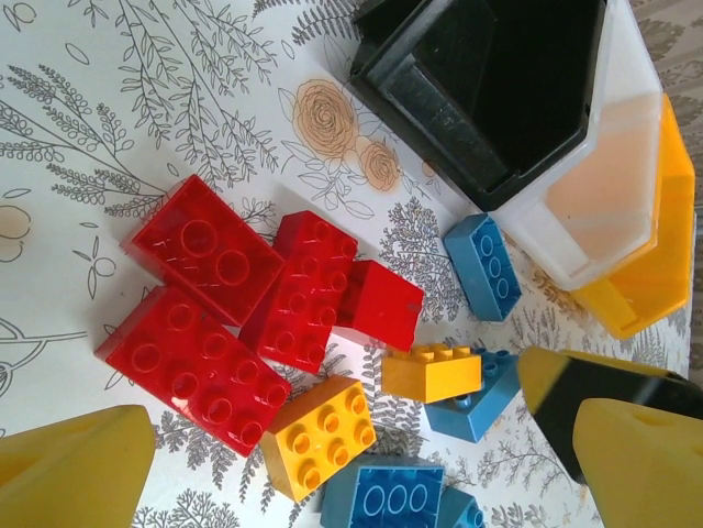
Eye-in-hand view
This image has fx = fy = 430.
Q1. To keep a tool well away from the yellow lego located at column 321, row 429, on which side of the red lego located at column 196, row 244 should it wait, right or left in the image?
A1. left

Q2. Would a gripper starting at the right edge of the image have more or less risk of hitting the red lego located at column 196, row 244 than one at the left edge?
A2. less

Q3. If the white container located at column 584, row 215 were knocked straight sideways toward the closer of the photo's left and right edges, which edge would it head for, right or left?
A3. right

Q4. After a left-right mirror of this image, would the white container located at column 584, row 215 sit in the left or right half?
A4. left

